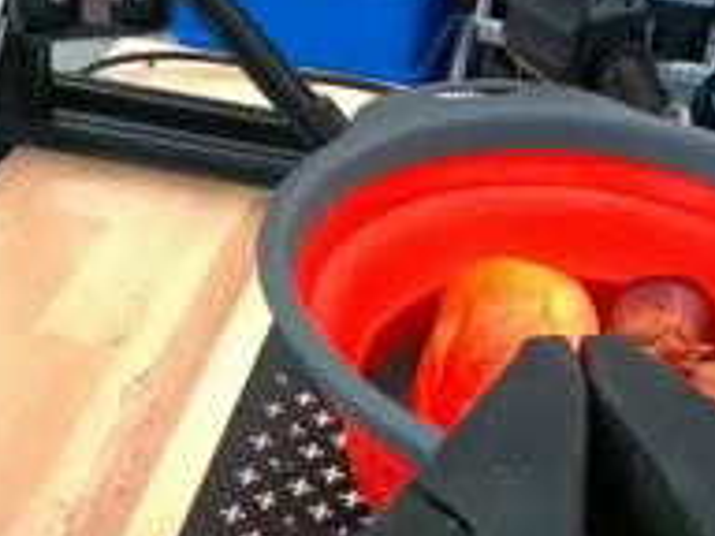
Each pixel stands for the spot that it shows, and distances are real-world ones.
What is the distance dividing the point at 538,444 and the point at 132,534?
474 mm

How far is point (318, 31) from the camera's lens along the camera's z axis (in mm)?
2434

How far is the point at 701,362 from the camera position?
367mm

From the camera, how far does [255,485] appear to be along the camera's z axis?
50.7cm

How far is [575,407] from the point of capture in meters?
0.089

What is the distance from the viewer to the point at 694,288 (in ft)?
1.297

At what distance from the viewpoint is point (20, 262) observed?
2.279ft

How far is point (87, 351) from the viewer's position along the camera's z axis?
63.3 centimetres

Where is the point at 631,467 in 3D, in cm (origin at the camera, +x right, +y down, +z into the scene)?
(1.9, 1.4, 8.3)

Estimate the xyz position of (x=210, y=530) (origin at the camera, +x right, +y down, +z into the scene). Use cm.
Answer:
(-5.6, 10.2, 48.6)

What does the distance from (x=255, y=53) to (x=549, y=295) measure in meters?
0.410

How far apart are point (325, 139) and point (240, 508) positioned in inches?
12.42

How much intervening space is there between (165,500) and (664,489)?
494mm

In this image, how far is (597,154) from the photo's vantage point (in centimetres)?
42.0

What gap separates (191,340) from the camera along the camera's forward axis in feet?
2.130

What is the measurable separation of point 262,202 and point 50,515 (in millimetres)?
285

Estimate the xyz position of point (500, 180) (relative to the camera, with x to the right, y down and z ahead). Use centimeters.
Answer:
(5.1, -3.1, 41.9)
